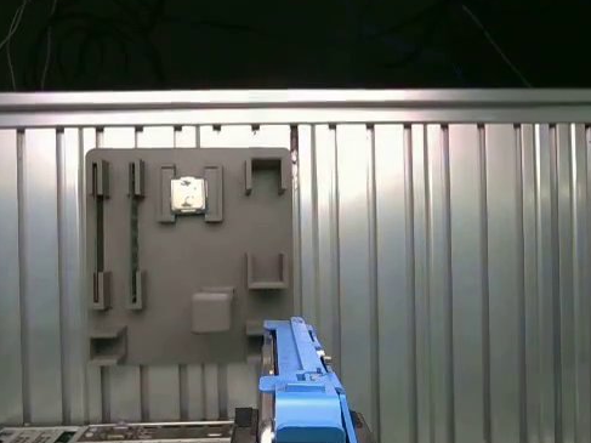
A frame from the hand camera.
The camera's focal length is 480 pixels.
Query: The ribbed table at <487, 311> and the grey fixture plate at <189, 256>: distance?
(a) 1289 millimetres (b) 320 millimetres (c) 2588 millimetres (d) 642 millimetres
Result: (b) 320 millimetres
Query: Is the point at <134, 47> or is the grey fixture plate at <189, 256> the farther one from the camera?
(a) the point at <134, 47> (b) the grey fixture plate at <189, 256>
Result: (a) the point at <134, 47>
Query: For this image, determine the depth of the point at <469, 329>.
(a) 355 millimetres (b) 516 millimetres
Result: (b) 516 millimetres
